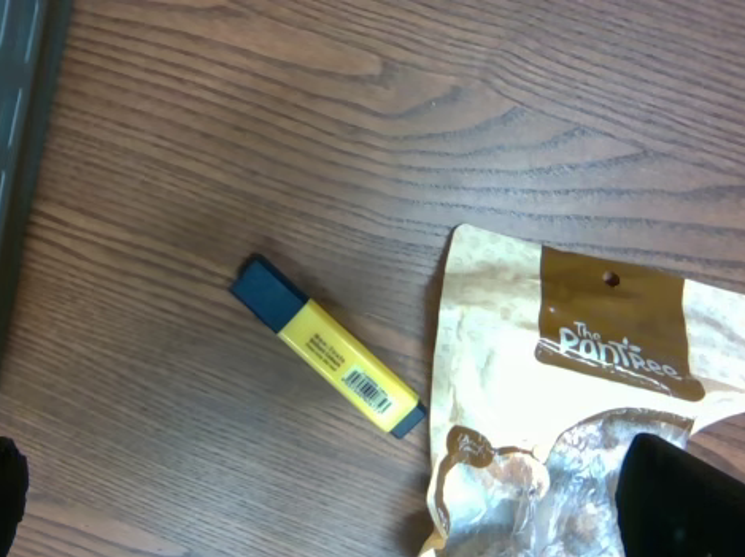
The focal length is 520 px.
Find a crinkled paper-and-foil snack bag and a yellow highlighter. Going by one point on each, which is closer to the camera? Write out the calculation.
Crinkled paper-and-foil snack bag: pixel (599, 351), depth: about 22.3 cm
Yellow highlighter: pixel (277, 302), depth: about 25.1 cm
Comparison: 22.3 < 25.1
Answer: crinkled paper-and-foil snack bag
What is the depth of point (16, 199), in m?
0.253
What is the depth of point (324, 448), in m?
0.277
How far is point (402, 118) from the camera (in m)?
0.251
